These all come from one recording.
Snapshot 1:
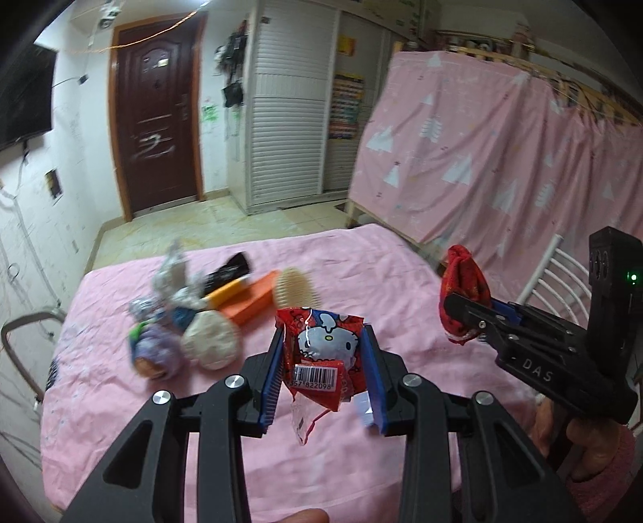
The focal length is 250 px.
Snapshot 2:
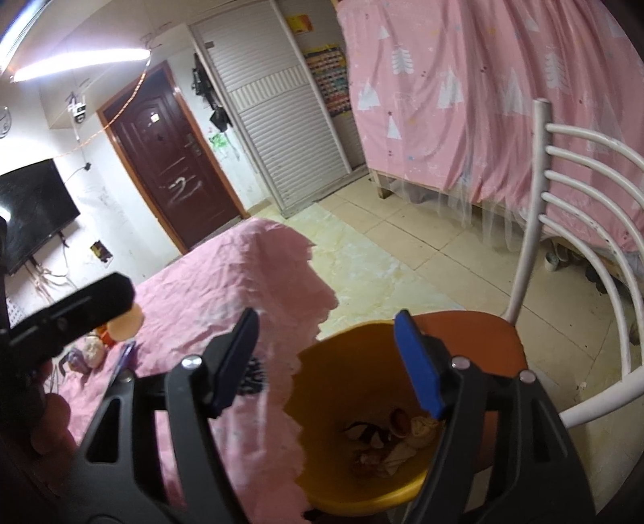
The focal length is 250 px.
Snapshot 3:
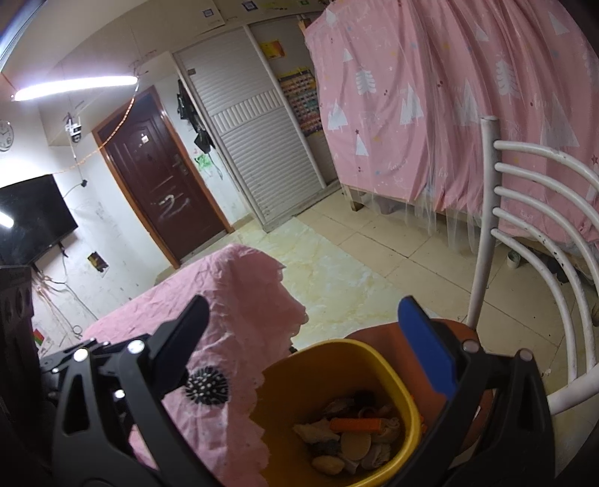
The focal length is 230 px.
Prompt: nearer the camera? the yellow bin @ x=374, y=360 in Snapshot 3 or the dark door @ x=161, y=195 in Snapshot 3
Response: The yellow bin

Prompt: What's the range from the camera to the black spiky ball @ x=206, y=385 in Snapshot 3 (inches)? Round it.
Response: Roughly 7 inches

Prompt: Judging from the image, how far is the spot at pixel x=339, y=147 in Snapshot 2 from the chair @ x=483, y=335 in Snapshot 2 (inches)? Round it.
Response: Roughly 80 inches

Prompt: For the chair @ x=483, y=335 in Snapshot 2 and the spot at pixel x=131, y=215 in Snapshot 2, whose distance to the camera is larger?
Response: The spot at pixel x=131, y=215 in Snapshot 2

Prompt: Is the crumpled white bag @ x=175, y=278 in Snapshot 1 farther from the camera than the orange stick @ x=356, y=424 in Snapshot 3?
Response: No

